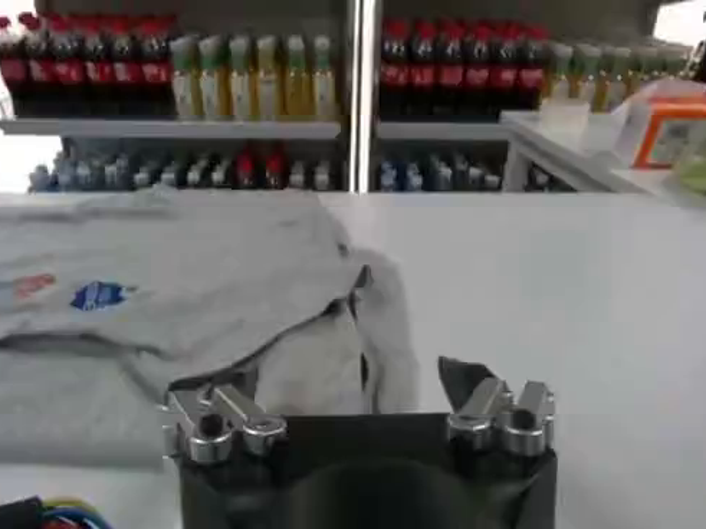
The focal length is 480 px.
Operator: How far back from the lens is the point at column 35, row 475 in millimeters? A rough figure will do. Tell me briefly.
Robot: The point at column 35, row 475 sits about 207 millimeters away.
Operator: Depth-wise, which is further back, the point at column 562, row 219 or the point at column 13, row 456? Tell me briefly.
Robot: Probably the point at column 562, row 219.
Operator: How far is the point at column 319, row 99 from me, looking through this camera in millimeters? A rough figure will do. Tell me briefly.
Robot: Close to 1231 millimeters.
